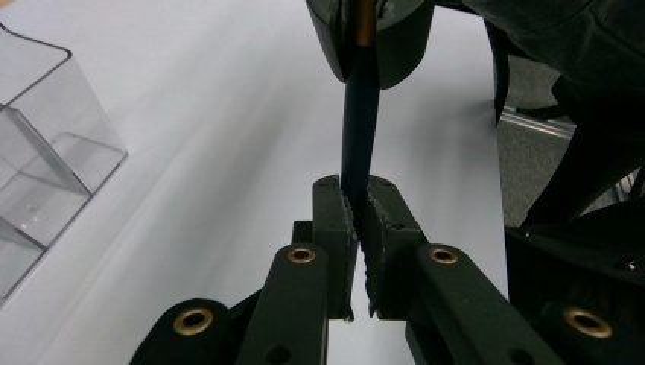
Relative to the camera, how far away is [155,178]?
239 millimetres

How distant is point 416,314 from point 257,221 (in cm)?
17.0

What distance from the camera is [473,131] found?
0.308m

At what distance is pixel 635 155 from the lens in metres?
0.351

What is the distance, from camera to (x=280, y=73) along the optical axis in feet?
1.053

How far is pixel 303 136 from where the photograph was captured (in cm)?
27.9

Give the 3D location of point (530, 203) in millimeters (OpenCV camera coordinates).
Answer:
(677, 66, 1071)

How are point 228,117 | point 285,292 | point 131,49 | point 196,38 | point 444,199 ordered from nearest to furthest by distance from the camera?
point 285,292, point 444,199, point 228,117, point 131,49, point 196,38

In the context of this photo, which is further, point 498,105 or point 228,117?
point 498,105

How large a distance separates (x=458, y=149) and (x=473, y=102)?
72 mm

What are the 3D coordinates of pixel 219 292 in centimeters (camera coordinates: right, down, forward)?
(-6.3, 6.7, 20.1)

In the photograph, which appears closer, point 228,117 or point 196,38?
point 228,117

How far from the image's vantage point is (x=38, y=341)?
176mm

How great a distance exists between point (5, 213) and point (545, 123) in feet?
5.028

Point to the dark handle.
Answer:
(358, 145)

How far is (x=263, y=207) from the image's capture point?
23.7 centimetres

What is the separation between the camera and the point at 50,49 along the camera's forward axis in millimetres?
179

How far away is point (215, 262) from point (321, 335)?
6.94 inches
